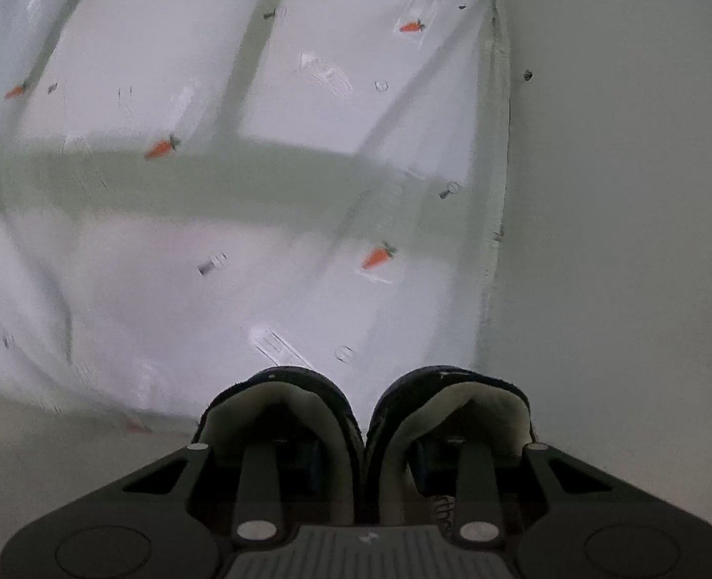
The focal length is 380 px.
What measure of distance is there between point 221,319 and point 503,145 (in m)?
0.621

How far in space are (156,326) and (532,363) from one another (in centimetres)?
64.4

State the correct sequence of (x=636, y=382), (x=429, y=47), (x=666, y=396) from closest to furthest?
(x=666, y=396), (x=636, y=382), (x=429, y=47)

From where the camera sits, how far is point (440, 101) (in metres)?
0.648

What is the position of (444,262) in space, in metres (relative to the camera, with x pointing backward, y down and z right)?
(-0.662, -0.049, 0.156)

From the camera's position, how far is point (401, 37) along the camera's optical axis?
0.628m

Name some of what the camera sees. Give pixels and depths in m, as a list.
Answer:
- carrot-print curtain (217, 218): 0.578 m
- plain wall (647, 218): 0.388 m

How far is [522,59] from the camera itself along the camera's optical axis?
0.675 meters

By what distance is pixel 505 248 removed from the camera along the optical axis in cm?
68.6

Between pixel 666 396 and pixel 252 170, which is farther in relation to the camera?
pixel 252 170

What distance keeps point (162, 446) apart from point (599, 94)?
877 mm

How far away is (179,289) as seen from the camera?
1.867 ft

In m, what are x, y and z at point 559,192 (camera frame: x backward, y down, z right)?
(-0.575, -0.178, 0.350)

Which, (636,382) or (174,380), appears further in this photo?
(174,380)

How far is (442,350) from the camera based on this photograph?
26.35 inches

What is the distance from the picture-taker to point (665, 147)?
348 mm

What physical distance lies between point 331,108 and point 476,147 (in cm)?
28.3

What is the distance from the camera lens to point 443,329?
66.7cm
